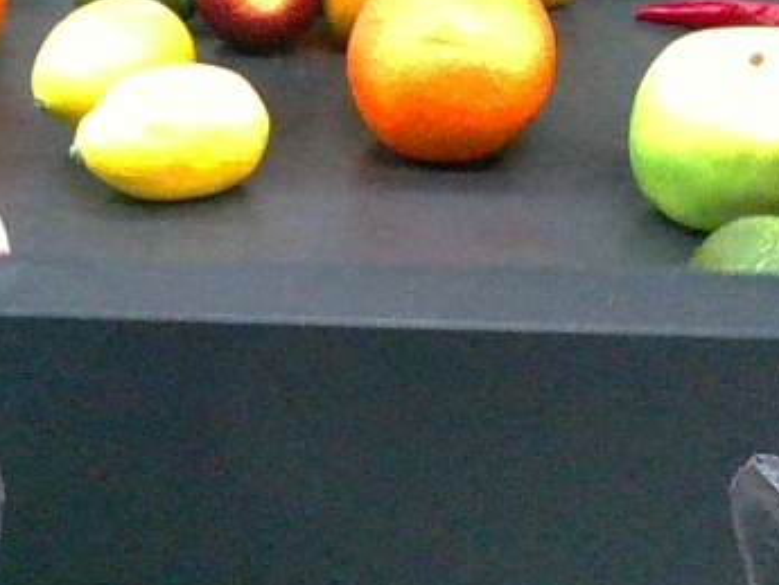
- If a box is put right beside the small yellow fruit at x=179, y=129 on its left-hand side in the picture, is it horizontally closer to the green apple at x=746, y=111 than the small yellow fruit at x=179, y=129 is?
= no
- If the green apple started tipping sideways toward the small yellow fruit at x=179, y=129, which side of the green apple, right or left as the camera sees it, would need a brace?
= left
